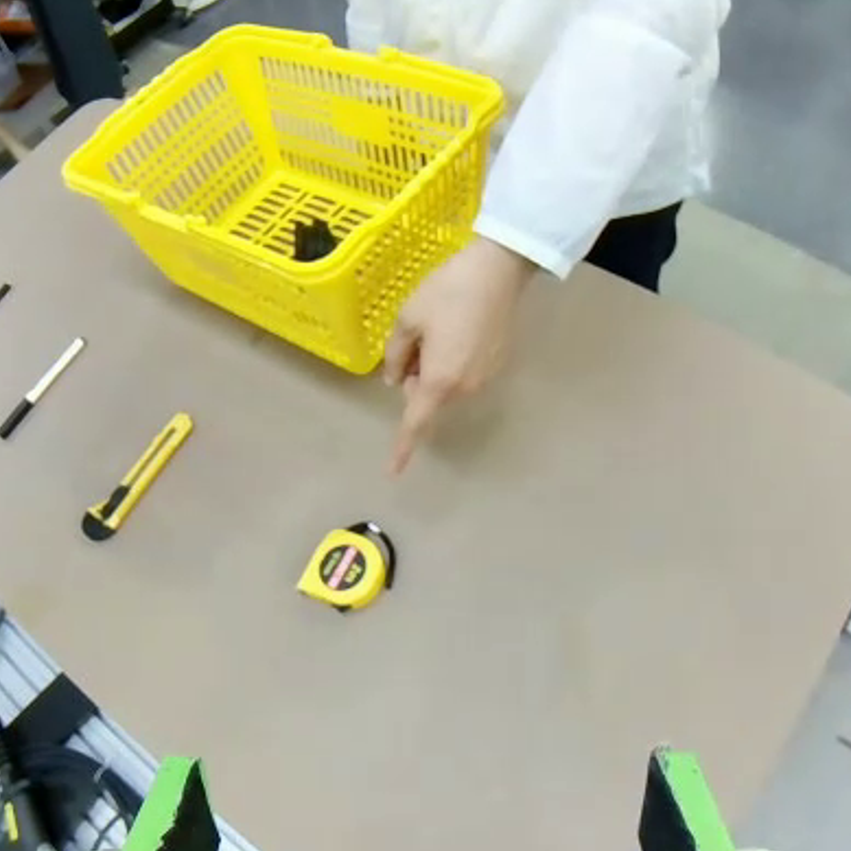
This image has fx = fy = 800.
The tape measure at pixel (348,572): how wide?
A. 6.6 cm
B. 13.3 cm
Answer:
A
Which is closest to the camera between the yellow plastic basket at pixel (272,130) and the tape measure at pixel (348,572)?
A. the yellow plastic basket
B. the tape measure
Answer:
B
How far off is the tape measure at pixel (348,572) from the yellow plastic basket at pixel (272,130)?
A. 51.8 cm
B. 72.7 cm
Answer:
A
